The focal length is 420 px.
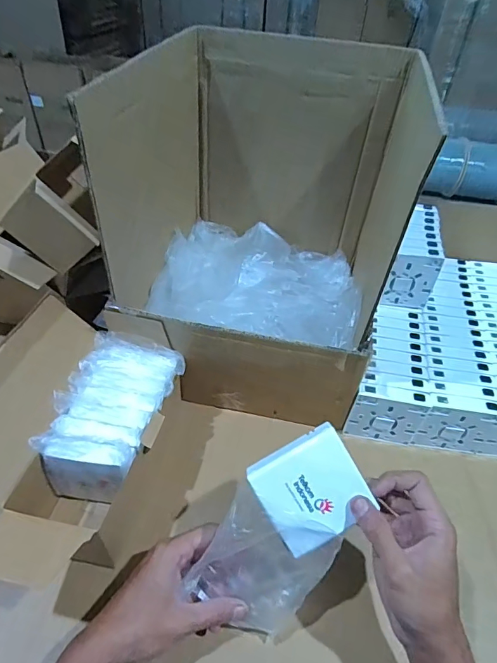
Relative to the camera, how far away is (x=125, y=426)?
1.416 ft

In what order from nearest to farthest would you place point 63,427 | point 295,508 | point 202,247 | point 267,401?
point 295,508
point 63,427
point 267,401
point 202,247

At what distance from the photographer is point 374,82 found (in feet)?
1.762

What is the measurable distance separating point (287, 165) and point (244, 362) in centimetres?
31.9

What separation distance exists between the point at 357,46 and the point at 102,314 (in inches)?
17.65

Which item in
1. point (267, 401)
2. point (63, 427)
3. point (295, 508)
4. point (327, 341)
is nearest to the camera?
point (295, 508)

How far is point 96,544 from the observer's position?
35.7 centimetres

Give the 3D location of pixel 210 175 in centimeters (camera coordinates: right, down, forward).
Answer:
(-6.0, -24.4, 65.9)

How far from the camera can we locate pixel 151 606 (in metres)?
0.345

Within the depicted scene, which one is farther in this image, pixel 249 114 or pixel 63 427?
pixel 249 114

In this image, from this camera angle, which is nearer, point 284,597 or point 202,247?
point 284,597

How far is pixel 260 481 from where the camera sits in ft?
1.171

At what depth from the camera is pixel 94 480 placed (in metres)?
0.427

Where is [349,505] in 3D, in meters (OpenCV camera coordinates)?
(0.086, 0.148, 0.359)

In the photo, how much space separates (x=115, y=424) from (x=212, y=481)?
0.468 feet

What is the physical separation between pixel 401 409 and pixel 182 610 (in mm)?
316

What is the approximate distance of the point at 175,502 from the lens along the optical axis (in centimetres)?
47.3

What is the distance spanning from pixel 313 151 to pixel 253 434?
40.9cm

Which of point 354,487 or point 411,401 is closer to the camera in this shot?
point 354,487

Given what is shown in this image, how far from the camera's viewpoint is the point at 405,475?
365mm

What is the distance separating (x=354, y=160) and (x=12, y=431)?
552 mm

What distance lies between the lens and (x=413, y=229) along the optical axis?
23.87 inches

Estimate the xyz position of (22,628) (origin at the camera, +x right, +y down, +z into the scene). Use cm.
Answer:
(-20.7, 27.1, 38.4)
